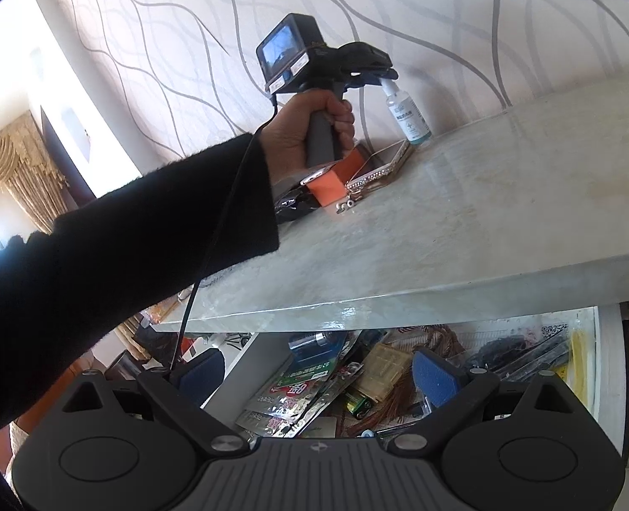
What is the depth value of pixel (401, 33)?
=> 38.0 centimetres.
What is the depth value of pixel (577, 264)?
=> 10.5 centimetres.
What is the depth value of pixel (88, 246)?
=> 21.9 centimetres.
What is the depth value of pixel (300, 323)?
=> 28.0 centimetres.
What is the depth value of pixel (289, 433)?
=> 28.4 centimetres.
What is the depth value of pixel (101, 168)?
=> 109.6 centimetres.
